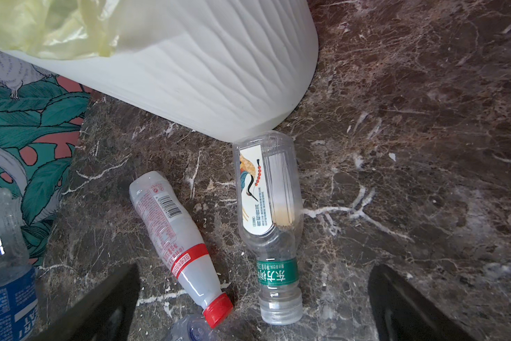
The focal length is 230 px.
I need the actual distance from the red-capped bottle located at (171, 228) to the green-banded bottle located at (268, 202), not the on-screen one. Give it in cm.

about 14.1 cm

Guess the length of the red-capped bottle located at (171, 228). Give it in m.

about 0.201 m

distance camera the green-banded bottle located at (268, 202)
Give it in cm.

about 21.4 cm

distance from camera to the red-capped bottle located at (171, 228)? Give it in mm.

about 283 mm

